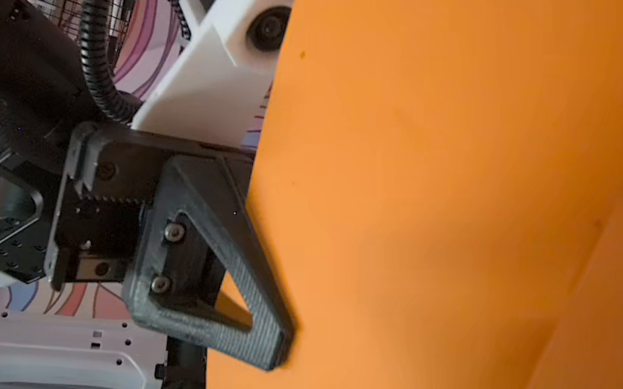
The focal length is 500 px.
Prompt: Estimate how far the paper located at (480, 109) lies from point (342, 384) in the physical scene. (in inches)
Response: 3.2

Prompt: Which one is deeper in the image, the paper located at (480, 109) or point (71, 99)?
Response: point (71, 99)

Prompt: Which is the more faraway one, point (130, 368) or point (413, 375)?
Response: point (130, 368)

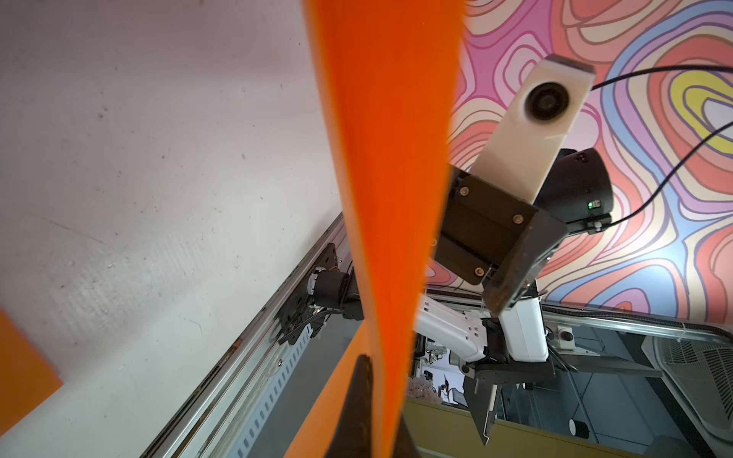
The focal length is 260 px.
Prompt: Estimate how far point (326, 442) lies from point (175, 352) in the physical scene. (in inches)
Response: 8.9

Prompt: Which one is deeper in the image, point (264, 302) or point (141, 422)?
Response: point (264, 302)

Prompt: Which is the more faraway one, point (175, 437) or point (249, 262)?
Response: point (249, 262)

